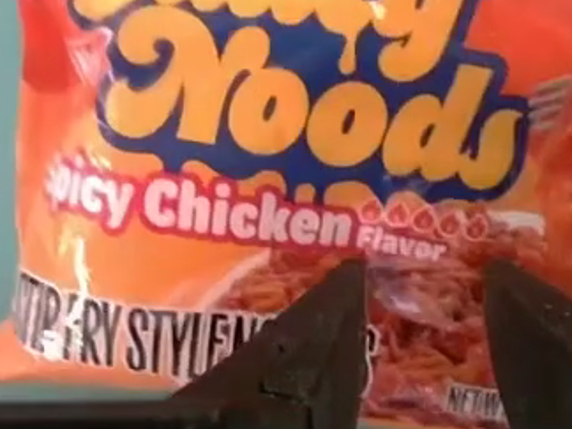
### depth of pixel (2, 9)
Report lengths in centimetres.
13.8 centimetres

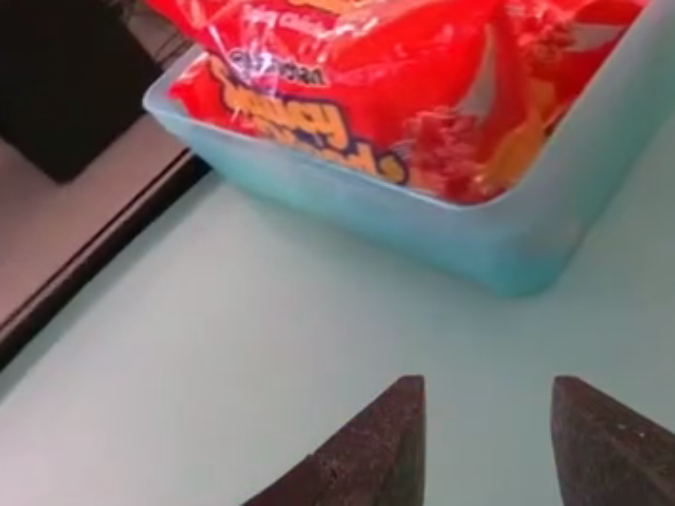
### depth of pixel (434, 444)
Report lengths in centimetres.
22.0 centimetres

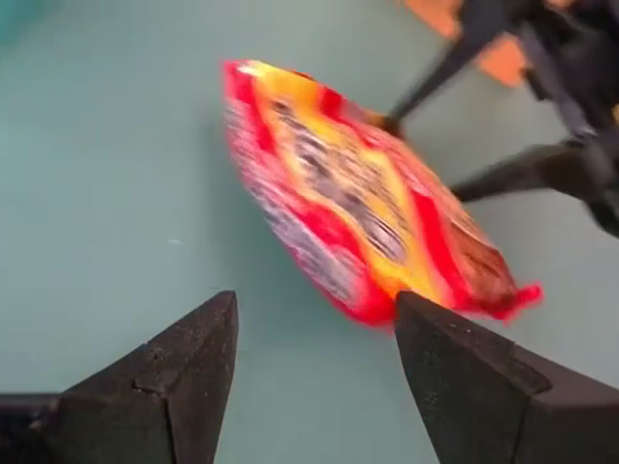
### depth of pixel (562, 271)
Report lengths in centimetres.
27.4 centimetres

